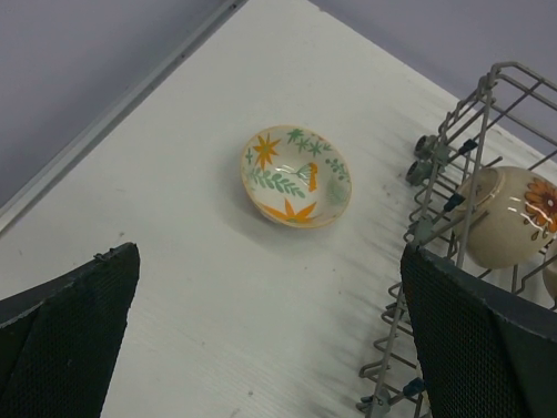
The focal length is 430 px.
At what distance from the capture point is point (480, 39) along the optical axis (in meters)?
0.593

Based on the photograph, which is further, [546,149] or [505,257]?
[546,149]

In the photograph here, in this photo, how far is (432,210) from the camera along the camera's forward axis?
1.668 feet

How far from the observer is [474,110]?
657 millimetres

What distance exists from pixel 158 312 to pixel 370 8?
52.3 centimetres

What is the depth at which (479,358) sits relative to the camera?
0.091 metres

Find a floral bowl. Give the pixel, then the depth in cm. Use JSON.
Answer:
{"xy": [296, 177], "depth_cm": 49.2}

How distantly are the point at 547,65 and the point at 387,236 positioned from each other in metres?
0.339

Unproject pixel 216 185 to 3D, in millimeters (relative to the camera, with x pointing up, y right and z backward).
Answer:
(26, -67, -475)

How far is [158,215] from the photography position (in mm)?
441

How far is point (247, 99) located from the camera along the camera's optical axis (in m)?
0.540

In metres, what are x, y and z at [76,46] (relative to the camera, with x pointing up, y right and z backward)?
(0.156, -0.193, -0.412)

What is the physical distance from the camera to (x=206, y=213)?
45.7cm

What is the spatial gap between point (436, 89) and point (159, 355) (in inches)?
21.32

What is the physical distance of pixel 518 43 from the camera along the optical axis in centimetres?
57.4

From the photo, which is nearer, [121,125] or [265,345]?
[265,345]

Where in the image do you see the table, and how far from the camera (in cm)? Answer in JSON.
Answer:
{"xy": [182, 299], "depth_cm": 41.1}

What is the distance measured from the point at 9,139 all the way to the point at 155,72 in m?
0.190

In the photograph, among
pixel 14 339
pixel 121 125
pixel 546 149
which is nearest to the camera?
pixel 14 339
